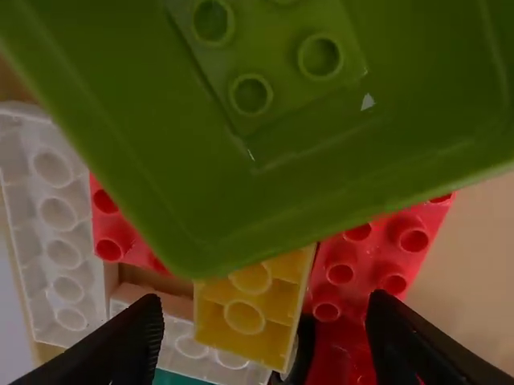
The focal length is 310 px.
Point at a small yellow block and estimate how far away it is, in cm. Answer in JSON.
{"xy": [245, 313], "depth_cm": 9.1}
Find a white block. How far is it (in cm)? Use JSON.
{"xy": [56, 216], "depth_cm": 10.6}
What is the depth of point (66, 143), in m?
0.10
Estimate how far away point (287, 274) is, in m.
0.08
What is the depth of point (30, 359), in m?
0.16
